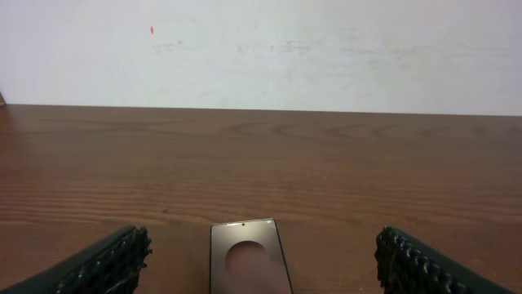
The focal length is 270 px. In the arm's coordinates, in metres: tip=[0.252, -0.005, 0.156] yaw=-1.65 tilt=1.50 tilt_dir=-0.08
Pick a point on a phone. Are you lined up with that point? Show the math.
Phone: at (249, 270)
Where the gripper would land if it went straight down: below the image
Gap right in the image ≈ -0.007 m
Gap up in the image ≈ 0.101 m
Image right, in the arm's axes = (cos(yaw), sin(yaw)) = (cos(-1.65), sin(-1.65)) = (-0.079, -0.997)
Image up, in the arm's axes = (-sin(yaw), cos(yaw)) = (0.997, -0.079)
Move = gap right × image right + gap up × image up = -0.007 × (-0.079, -0.997) + 0.101 × (0.997, -0.079) = (0.101, -0.001) m
New position = tip + move = (0.252, -0.005) + (0.101, -0.001) = (0.353, -0.006) m
Distance to move = √(0.101² + (-0.001)²) = 0.101 m
Lined up (within 0.02 m)? 0.101 ≥ 0.02, so no
